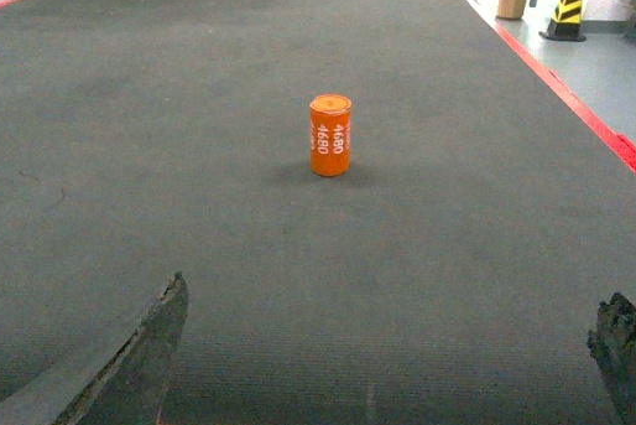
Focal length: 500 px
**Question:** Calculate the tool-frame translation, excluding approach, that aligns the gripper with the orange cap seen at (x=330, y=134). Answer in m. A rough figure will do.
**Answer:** 0.01 metres left; 0.16 metres down

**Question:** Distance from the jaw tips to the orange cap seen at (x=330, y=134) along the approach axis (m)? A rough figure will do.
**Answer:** 0.40 metres

